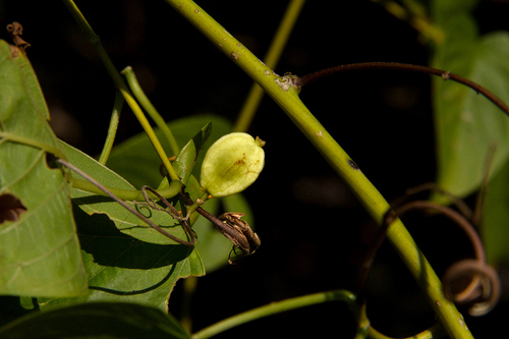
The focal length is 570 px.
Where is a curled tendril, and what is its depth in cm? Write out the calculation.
Pixel: (462, 269)
Endpoints: (416, 187), (491, 308)
Apparent size = √((491 − 416)² + (308 − 187)²) = 142 px
Physical size ≈ 2.6 cm
Depth = focal length × physical size ÷ apparent size = 570 × 2.6 ÷ 142 = 10.4 cm
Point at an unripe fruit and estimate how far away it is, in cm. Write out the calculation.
Pixel: (232, 164)
Endpoints: (205, 188), (259, 138)
Apparent size = √((259 − 205)² + (188 − 138)²) = 74 px
Physical size ≈ 1.5 cm
Depth = focal length × physical size ÷ apparent size = 570 × 1.5 ÷ 74 = 11.6 cm
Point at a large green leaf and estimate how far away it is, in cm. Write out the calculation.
Pixel: (124, 245)
Endpoints: (63, 144), (165, 306)
Apparent size = √((165 − 63)² + (306 − 144)²) = 191 px
Physical size ≈ 4.1 cm
Depth = focal length × physical size ÷ apparent size = 570 × 4.1 ÷ 191 = 12.2 cm
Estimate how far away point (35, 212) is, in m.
0.101
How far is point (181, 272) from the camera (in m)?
0.123
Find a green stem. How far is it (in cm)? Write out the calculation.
Pixel: (150, 108)
Endpoints: (124, 68), (178, 151)
Apparent size = √((178 − 124)² + (151 − 68)²) = 99 px
Physical size ≈ 2.1 cm
Depth = focal length × physical size ÷ apparent size = 570 × 2.1 ÷ 99 = 12.1 cm
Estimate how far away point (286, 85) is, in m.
0.117
